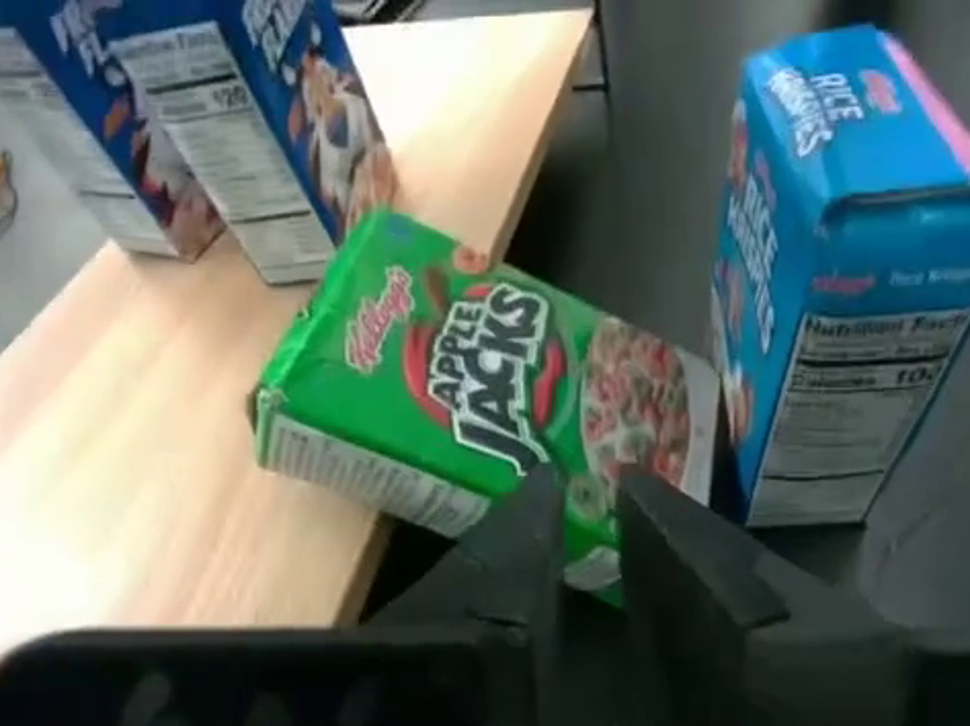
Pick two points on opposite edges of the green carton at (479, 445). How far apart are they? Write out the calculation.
Physical size ≈ 7.6 cm
Endpoints: (438, 531), (556, 287)
Apparent size = √((556 - 438)² + (531 - 287)²) = 271 px
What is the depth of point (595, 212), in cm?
33.7
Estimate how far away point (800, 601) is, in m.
0.062
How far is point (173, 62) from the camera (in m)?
0.207
